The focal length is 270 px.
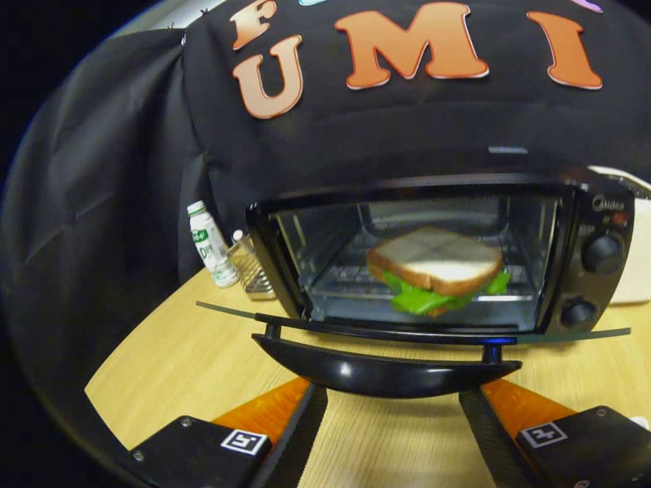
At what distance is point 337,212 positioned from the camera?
364 millimetres

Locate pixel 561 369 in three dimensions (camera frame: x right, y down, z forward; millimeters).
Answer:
(214, 137, 155)

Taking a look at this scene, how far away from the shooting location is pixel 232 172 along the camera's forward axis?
0.90 meters

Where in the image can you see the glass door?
(344, 325)

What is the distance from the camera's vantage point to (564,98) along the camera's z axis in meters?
0.34

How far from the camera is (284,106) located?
2.263 feet

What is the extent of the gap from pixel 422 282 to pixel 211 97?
99.5cm

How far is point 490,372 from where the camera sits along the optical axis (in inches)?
3.38

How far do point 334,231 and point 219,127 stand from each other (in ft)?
2.52

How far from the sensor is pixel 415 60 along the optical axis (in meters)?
0.47

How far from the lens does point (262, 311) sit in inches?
15.92

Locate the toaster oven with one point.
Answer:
[427, 252]

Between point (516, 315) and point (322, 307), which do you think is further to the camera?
point (322, 307)

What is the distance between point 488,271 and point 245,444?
20.8 centimetres

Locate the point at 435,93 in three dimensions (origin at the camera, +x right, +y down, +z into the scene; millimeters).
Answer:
(225, -407, 496)

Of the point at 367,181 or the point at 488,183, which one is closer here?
the point at 488,183

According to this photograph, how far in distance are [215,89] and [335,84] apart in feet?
1.56

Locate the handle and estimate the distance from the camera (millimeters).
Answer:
[386, 372], 96 millimeters

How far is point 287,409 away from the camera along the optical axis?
0.10 m

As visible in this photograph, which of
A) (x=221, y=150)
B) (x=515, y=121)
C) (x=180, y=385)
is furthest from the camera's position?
(x=221, y=150)
